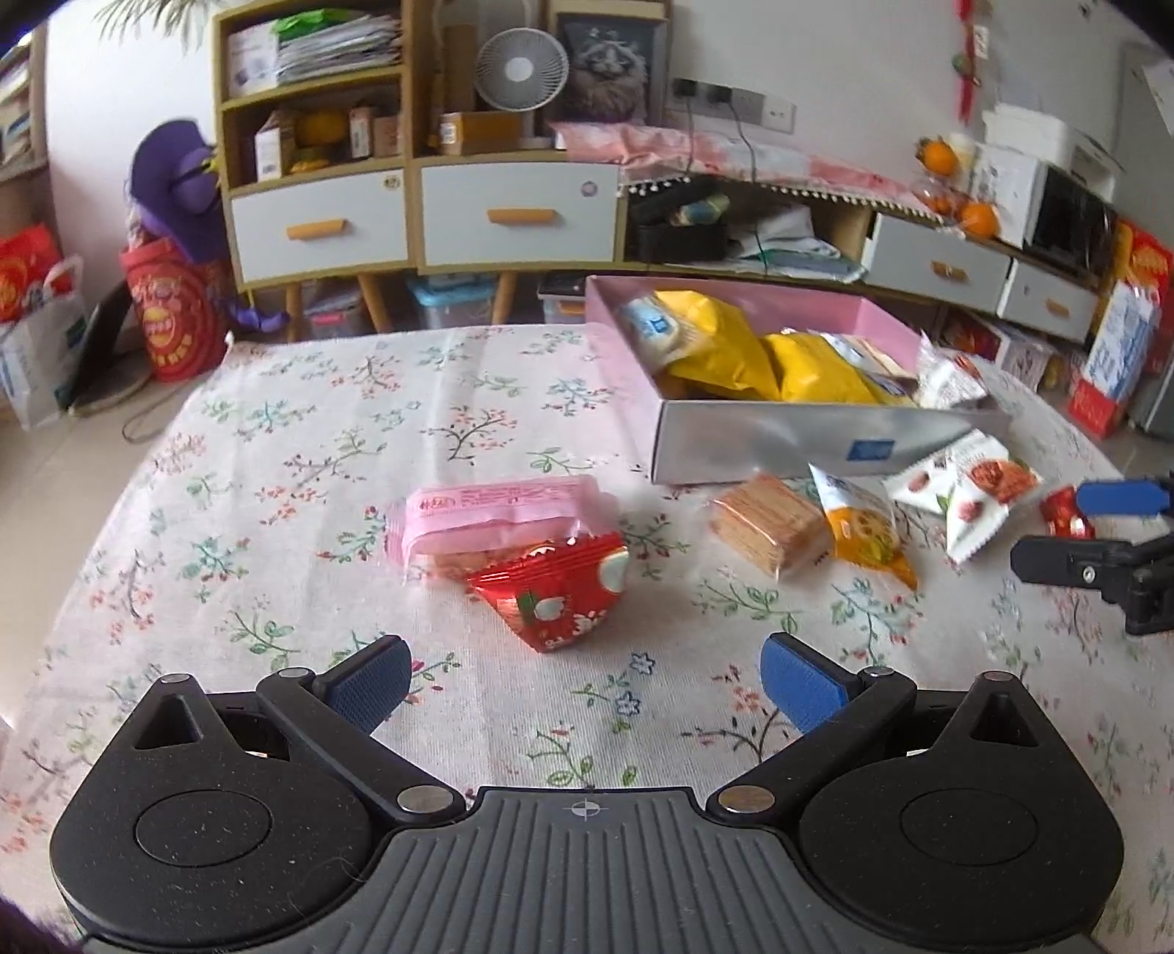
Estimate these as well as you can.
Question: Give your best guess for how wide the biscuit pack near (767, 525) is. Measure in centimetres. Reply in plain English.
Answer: Measured across, the biscuit pack near (767, 525) comes to 5.2 centimetres.

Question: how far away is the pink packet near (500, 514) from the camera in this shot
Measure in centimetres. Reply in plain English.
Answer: The camera is separated from the pink packet near (500, 514) by 20.8 centimetres.

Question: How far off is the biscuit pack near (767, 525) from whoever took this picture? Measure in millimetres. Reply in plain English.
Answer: Looking through the camera, the biscuit pack near (767, 525) is about 223 millimetres away.

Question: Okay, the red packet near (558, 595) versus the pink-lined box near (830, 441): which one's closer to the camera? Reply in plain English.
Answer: In this photo, of the red packet near (558, 595) and the pink-lined box near (830, 441), the one closer to the camera is the red packet.

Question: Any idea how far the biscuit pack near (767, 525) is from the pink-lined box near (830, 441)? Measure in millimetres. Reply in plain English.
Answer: distance from the biscuit pack near (767, 525) to the pink-lined box near (830, 441) is roughly 76 millimetres

